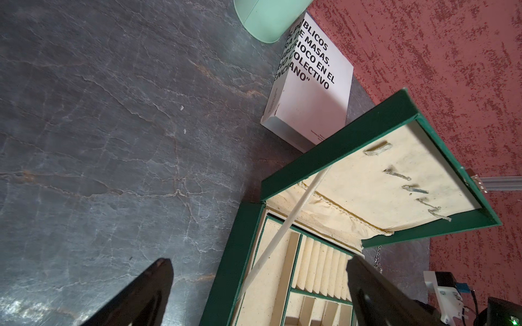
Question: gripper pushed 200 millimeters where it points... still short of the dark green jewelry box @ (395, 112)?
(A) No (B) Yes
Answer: A

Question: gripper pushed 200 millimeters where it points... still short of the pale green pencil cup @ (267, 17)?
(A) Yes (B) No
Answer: A

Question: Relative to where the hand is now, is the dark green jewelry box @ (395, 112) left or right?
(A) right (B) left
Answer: A

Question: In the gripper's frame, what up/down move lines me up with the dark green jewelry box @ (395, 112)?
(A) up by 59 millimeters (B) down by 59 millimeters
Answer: A

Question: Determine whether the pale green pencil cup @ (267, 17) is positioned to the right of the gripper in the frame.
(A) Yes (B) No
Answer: A

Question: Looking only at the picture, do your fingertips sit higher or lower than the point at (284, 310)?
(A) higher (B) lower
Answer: A

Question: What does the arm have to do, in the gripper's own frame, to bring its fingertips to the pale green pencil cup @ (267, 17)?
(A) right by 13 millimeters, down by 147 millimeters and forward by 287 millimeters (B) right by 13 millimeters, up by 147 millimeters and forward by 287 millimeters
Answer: B

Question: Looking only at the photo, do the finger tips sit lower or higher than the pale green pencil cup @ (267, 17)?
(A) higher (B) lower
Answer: B

